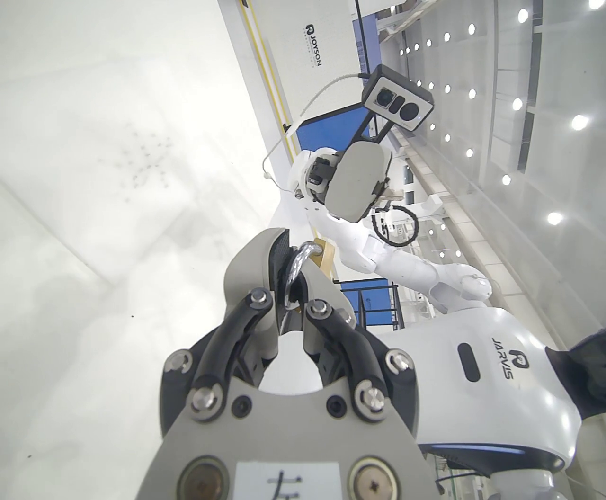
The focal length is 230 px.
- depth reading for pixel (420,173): 688cm
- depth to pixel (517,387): 34cm
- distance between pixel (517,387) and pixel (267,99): 321cm
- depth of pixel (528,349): 38cm
